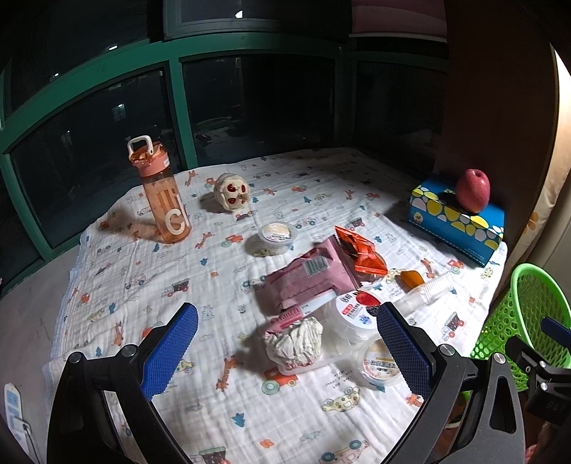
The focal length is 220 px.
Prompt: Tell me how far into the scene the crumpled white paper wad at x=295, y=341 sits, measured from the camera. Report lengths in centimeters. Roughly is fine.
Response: 20 cm.

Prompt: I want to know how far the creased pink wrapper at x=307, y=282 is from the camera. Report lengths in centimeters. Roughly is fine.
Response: 27 cm.

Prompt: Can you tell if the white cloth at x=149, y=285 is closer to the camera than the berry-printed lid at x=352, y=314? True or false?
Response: False.

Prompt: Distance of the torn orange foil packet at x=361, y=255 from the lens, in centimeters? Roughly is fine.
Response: 31 cm.

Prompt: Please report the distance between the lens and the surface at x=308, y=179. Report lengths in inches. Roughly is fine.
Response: 25 in.

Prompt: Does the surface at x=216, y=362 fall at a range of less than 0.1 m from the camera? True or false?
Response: False.

